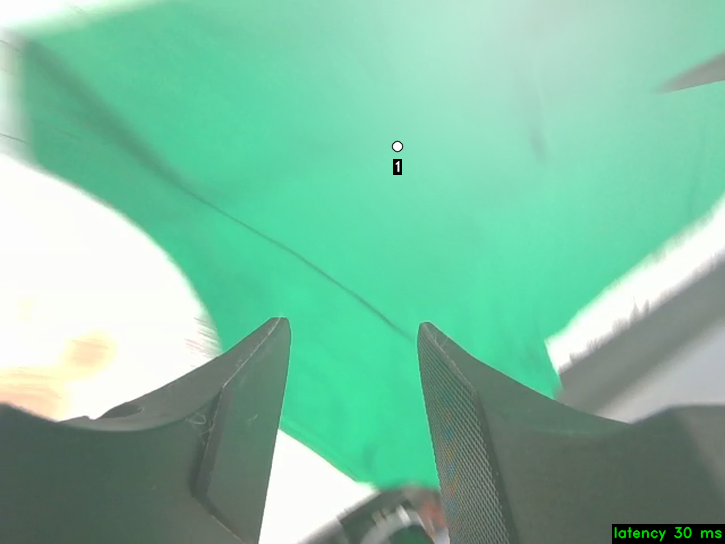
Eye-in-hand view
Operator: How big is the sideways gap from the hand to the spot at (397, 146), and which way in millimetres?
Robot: Right: 26 mm
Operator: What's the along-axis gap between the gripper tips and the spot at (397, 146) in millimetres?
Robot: About 140 mm
